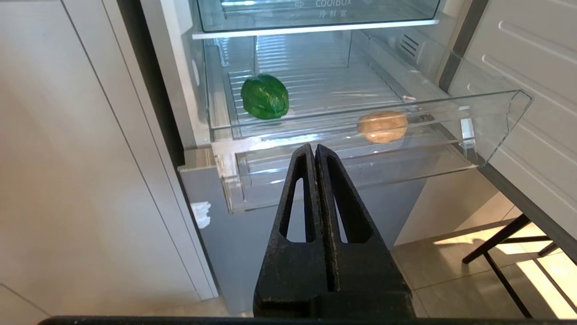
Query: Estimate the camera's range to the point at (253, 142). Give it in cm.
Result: 34.9 cm
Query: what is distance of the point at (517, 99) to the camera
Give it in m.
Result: 0.431 m
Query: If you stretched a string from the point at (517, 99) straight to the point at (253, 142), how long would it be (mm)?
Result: 396 mm
